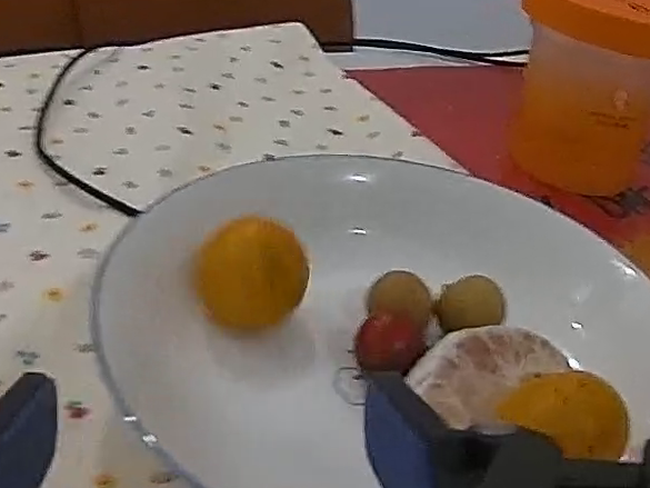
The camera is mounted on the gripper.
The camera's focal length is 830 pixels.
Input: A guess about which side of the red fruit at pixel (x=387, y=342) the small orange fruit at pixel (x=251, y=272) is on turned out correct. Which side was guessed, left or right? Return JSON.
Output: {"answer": "left"}
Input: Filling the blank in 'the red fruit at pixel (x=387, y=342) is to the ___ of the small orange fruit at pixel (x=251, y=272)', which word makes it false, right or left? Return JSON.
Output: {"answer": "left"}
